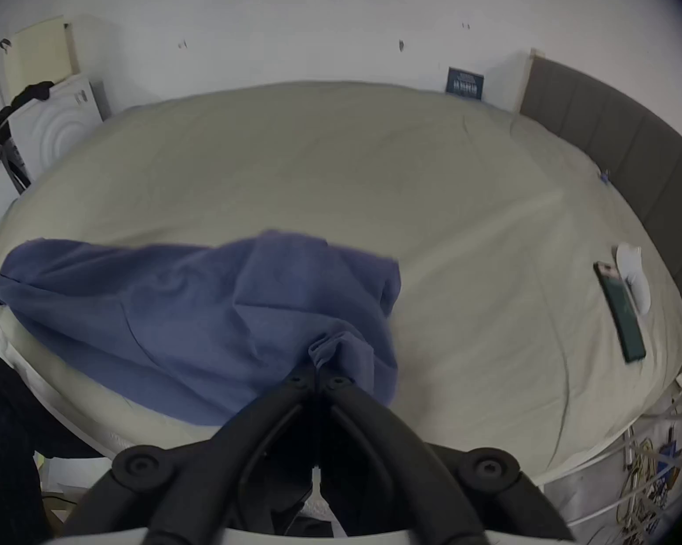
How far apart, point to point, are pixel 210,204 and pixel 157,200?
a: 10.1 cm
b: 17.5 cm
a
Check which of pixel 288,402 and pixel 157,200 is farther from the camera.
a: pixel 288,402
b: pixel 157,200
b
What's the depth of pixel 285,48 in this frame?
a: 130.2 cm
b: 72.6 cm
b
farther from camera: pixel 239,94 or pixel 210,204?
a: pixel 210,204
b: pixel 239,94
b
Along the viewing direction, how far away is pixel 212,427?
a: 14.9 cm
b: 23.6 cm
a
Depth estimate for pixel 293,151, please.
a: 7.8 cm
b: 17.1 cm
c: 3.6 cm
d: 37.4 cm
d
I'd like to know the distance between pixel 288,402 and pixel 212,427.
a: 7.0 cm
b: 24.0 cm
c: 12.9 cm
d: 3.8 cm
c
